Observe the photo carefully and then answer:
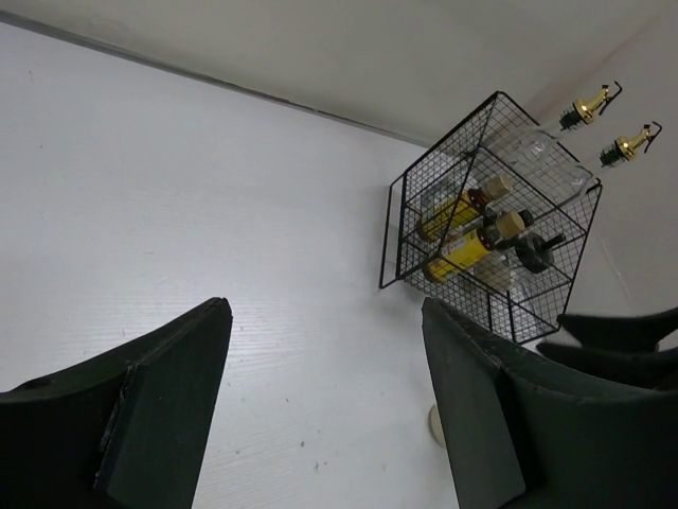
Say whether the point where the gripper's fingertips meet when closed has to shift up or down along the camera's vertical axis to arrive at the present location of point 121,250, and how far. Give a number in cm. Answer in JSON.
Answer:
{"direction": "up", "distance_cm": 2.6}

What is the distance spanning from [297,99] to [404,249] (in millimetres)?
311

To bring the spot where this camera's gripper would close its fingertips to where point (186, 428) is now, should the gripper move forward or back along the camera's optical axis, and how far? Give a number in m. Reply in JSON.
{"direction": "back", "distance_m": 0.043}

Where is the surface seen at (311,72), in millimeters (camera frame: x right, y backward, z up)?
(-48, -658, 299)

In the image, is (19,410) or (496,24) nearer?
(19,410)

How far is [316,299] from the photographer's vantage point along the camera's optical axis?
521 millimetres

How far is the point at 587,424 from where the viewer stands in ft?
0.162

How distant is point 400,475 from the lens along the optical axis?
1.558 ft

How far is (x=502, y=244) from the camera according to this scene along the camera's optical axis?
0.595 meters

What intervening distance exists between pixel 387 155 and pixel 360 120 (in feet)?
0.297

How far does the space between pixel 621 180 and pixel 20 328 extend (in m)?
0.937

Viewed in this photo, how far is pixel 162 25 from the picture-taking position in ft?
1.716

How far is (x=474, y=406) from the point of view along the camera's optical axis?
0.298ft

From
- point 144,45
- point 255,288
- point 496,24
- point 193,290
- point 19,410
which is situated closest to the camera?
point 19,410

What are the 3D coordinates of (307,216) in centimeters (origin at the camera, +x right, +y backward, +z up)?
(-4.8, -57.7, 6.1)

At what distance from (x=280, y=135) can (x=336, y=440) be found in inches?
16.84

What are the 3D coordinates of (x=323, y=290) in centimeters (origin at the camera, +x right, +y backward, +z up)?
(-2.4, -53.5, -3.8)

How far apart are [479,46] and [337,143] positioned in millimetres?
296

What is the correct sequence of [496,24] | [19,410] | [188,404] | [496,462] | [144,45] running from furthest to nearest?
[496,24] → [144,45] → [188,404] → [496,462] → [19,410]

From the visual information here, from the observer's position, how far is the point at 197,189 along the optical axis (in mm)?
491

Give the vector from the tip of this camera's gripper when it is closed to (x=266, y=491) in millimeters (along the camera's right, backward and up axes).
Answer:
(-65, -235, -199)

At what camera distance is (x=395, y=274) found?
618 millimetres

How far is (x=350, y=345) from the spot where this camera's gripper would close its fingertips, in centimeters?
38.0

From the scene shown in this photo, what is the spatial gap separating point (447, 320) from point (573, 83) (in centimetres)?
95.4

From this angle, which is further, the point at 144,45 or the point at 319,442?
the point at 144,45

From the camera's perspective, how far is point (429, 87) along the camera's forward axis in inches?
29.98

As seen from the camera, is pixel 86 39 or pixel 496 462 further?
pixel 86 39
